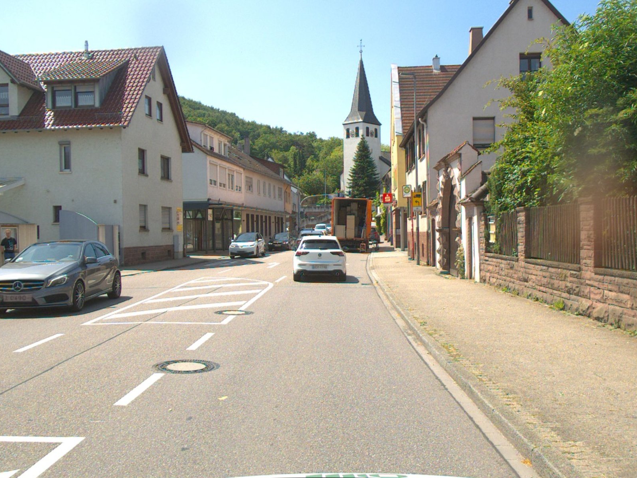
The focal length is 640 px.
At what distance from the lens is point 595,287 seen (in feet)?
33.2

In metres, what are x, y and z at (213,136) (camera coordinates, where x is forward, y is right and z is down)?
(51.18, -8.34, -7.75)

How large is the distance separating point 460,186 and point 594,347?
13.5 m

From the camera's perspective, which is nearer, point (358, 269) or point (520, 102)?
point (520, 102)

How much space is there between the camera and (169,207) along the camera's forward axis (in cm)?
3920

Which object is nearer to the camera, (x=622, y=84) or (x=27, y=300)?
(x=622, y=84)

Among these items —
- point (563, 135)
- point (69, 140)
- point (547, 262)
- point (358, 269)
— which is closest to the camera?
point (563, 135)

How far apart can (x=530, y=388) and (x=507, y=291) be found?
9239 mm

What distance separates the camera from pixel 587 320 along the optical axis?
388 inches

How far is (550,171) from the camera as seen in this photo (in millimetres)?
13417

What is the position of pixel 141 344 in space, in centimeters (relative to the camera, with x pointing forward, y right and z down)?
(915, -251, 143)

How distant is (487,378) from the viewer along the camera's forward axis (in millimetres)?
6509

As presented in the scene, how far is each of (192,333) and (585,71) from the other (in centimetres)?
780

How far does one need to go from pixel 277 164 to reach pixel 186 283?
191ft

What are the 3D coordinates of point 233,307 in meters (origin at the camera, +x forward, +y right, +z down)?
(13.63, -1.79, 1.37)

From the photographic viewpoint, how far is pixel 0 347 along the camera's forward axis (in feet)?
30.0

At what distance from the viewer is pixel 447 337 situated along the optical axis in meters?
8.98

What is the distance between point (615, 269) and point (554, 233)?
9.74 ft

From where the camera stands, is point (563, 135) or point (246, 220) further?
point (246, 220)

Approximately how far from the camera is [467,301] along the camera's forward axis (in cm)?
1352

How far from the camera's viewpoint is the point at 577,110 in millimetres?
11345

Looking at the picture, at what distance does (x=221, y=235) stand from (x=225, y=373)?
47151 mm

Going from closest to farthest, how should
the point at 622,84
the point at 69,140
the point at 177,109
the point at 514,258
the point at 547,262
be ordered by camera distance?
the point at 622,84 → the point at 547,262 → the point at 514,258 → the point at 69,140 → the point at 177,109
